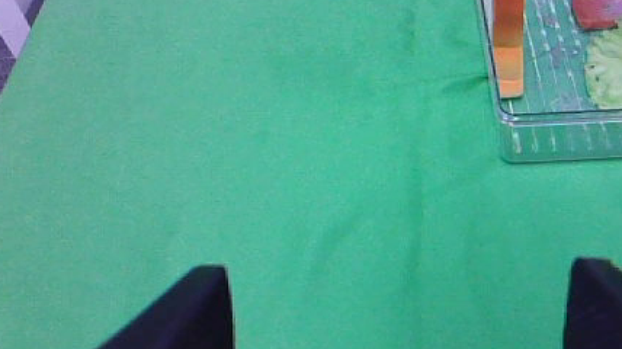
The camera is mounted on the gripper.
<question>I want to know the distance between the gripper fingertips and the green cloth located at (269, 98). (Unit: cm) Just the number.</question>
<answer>37.8</answer>
